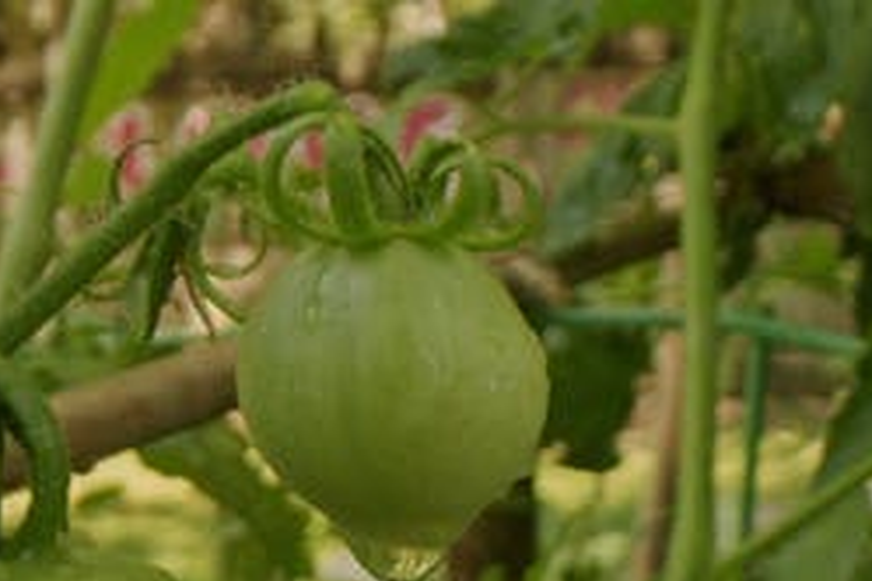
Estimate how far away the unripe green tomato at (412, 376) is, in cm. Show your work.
Edge pixels: (237, 394), (549, 394)
Real span ≈ 5.9 cm
Apparent span = 549 − 237 = 312 px
Focal length ≈ 2210 px
Distance from the camera = focal length × real span ÷ apparent span = 2210 × 5.9 ÷ 312 = 41.8 cm
